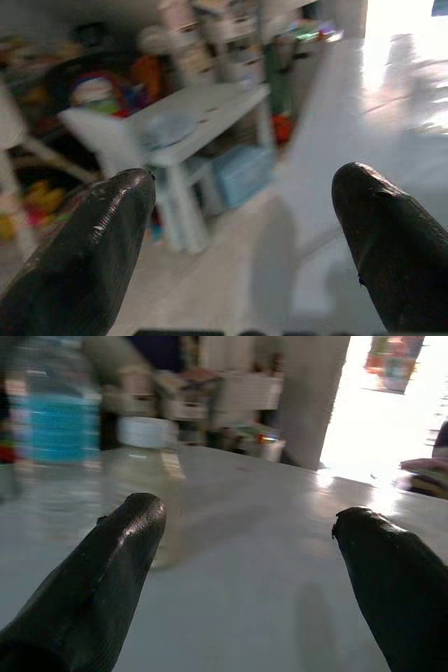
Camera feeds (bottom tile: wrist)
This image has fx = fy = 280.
<question>From where this photo was taken, how far away is the white-cap bottle @ [148, 455] in inches? Use a full sentence.</question>
<answer>From the viewpoint of this photo, the white-cap bottle @ [148, 455] is 9.0 inches away.</answer>
<question>From where this photo was taken, how far away is the blue-label bottle @ [54, 426] in inches? Use a full sentence.</question>
<answer>From the viewpoint of this photo, the blue-label bottle @ [54, 426] is 9.3 inches away.</answer>
<question>From where this photo was taken, how far away is the surface at [256, 529] in inches? Use a full sentence.</question>
<answer>From the viewpoint of this photo, the surface at [256, 529] is 14.7 inches away.</answer>
